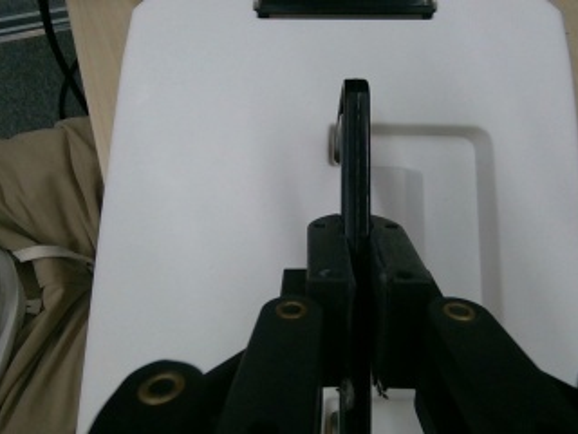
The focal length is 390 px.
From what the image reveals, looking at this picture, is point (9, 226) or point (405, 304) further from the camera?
point (9, 226)

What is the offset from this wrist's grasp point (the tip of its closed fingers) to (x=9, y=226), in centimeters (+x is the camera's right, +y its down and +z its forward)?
(-31.2, 0.4, 32.3)

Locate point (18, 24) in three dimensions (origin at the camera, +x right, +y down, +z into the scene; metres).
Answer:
(-0.778, -0.557, 1.175)

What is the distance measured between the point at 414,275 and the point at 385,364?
1.8cm

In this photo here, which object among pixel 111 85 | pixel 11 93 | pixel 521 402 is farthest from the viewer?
pixel 11 93

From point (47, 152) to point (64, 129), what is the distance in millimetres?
38

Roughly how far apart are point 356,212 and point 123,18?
16.95 inches

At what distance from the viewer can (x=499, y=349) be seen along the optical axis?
0.058 m

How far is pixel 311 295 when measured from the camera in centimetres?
7.7

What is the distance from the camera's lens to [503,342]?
0.196 feet

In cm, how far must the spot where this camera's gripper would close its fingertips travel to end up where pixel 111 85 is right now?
37.3

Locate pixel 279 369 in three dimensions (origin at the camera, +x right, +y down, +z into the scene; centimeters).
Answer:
(-0.1, 2.2, 5.7)

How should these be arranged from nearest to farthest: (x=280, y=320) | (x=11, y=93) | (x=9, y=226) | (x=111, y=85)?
(x=280, y=320)
(x=111, y=85)
(x=9, y=226)
(x=11, y=93)

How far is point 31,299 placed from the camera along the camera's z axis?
1.423ft

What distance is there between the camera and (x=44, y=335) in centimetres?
41.1

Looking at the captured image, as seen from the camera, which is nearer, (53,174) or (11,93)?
(53,174)

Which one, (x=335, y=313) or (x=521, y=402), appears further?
(x=335, y=313)

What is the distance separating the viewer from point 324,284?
0.076 m

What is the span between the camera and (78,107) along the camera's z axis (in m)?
1.118

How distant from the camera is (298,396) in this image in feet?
0.171

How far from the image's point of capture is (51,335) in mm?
421

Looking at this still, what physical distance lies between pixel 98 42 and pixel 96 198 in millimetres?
164

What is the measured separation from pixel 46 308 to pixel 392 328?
44.7cm

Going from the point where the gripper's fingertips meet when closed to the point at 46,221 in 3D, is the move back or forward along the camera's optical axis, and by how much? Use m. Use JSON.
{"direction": "forward", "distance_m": 0.331}

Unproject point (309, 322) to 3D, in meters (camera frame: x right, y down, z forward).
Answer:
(0.004, 0.018, 0.067)

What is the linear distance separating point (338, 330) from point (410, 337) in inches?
0.55

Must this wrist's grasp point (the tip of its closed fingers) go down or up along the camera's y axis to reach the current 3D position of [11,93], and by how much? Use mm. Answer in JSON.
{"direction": "up", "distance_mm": 352}
